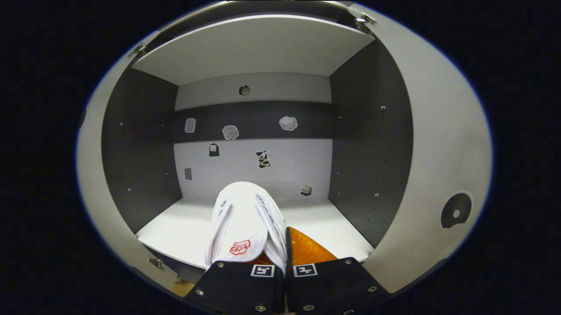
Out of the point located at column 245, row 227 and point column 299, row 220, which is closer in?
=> The point located at column 245, row 227.
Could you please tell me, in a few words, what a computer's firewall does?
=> Blocks unwanted network traffic
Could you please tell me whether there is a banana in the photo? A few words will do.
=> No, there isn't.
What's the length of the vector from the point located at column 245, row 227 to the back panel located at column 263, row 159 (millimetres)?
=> 310 mm.
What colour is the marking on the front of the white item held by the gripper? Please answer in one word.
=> Red
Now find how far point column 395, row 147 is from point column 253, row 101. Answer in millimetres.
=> 370 mm.
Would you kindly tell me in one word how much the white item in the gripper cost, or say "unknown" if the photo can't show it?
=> Unknown
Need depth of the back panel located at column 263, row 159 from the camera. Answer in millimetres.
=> 409 mm.
